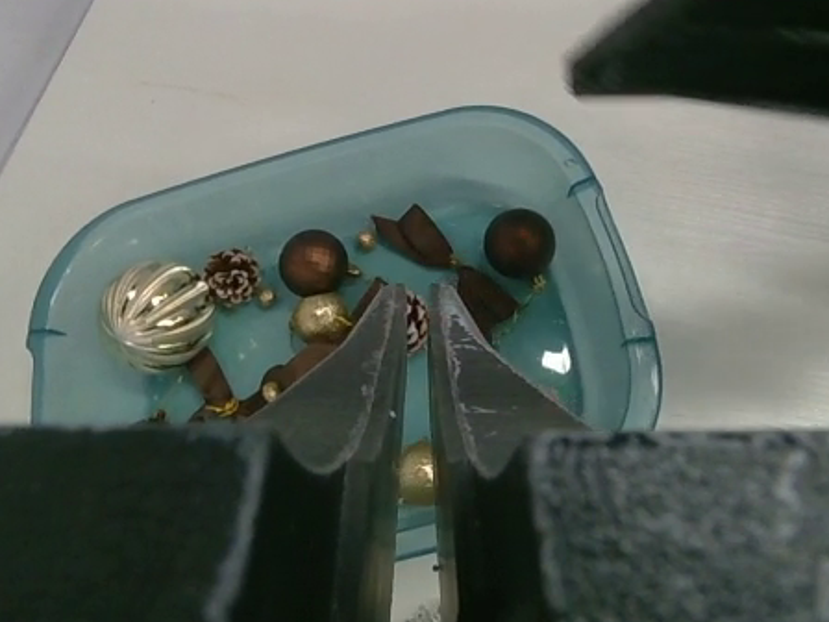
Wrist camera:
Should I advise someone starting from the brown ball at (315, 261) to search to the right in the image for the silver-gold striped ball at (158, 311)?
No

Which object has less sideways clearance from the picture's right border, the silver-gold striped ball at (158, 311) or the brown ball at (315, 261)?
The brown ball

